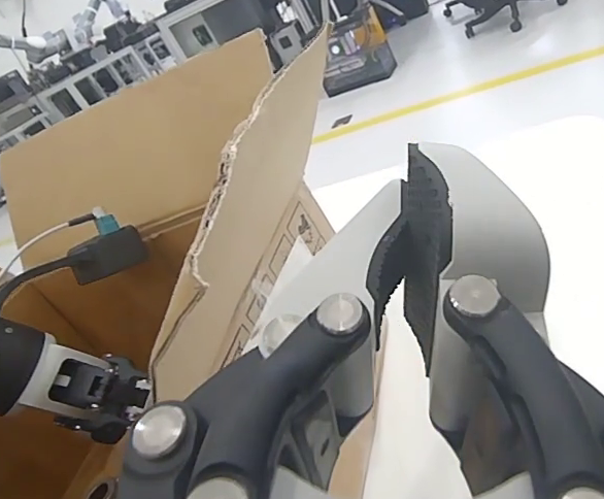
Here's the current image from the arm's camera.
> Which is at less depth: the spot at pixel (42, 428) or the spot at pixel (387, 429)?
The spot at pixel (387, 429)
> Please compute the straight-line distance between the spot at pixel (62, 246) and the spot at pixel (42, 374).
~15.7 cm
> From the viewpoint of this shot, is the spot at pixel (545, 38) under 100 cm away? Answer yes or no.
No
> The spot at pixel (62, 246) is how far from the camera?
~48.6 cm
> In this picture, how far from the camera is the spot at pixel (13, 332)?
~36.3 cm
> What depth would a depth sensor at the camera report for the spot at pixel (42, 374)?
~36.0 cm
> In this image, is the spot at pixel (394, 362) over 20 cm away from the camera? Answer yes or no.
Yes
